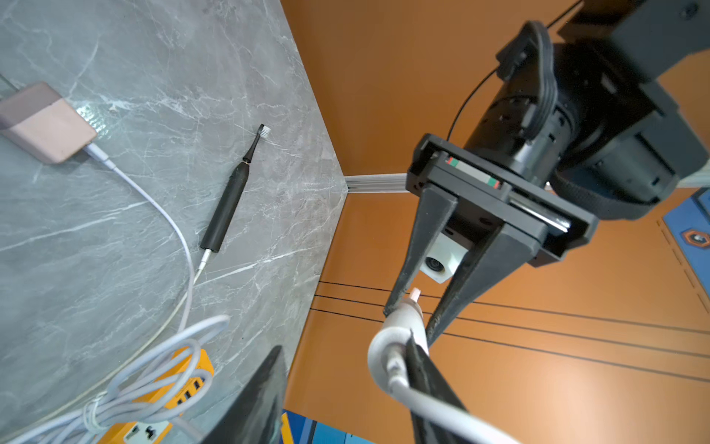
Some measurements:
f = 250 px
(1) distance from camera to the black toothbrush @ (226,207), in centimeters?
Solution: 35.9
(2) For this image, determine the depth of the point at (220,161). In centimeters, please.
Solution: 36.9
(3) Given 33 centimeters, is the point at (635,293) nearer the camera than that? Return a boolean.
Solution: False
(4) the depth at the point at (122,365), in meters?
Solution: 0.262
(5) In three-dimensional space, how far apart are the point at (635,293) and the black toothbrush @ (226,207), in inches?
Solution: 29.4
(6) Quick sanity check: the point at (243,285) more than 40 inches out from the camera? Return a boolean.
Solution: False
